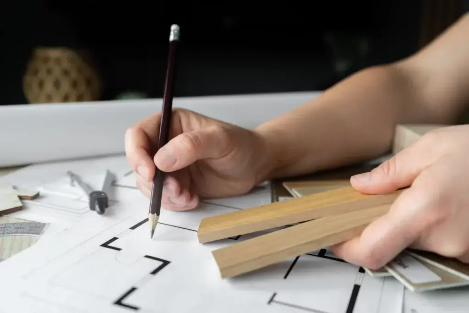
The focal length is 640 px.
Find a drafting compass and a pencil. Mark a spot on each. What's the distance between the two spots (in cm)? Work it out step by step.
Drafting compass: at (92, 194), depth ~ 54.4 cm
Pencil: at (163, 131), depth ~ 54.7 cm
Offset in the image plane ~ 8.1 cm
Depth offset = 54.7 - 54.4 = 0.3 cm
Straight-line distance = sqrt(offset in the image plane**2 + depth offset**2) = sqrt(8.1**2 + 0.3**2) = 8.1 cm
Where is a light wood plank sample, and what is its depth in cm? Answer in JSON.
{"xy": [288, 212], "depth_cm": 47.7}
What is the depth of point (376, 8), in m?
0.78
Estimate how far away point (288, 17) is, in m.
0.74
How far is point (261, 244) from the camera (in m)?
0.45
